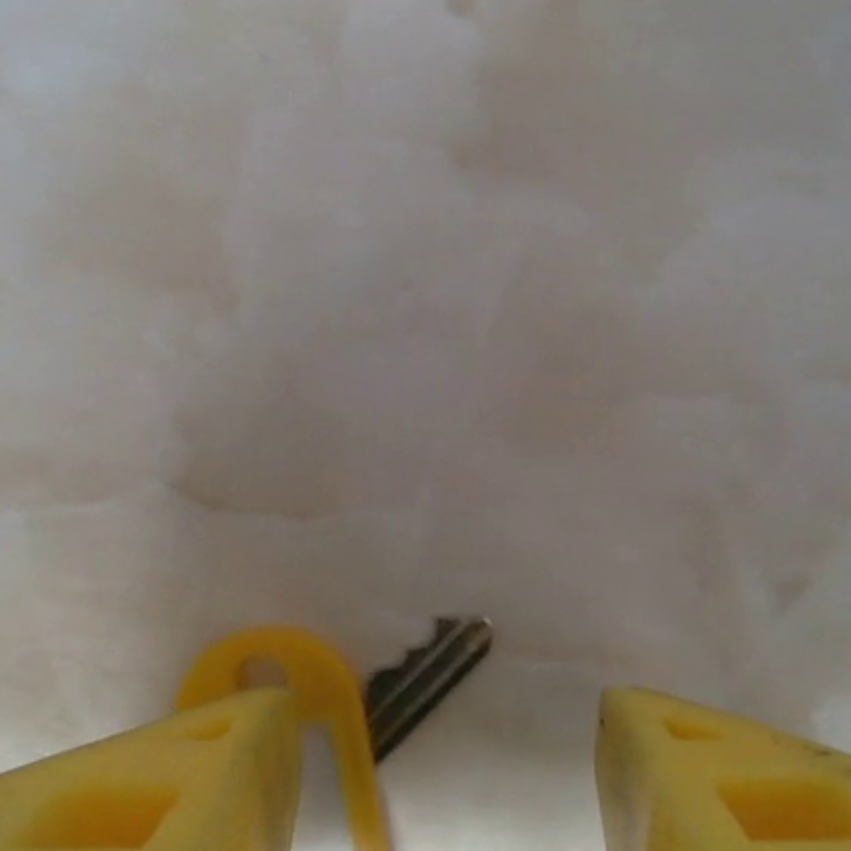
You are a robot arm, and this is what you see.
The key at (428, 669) appears at a camera distance of 9.9 cm.
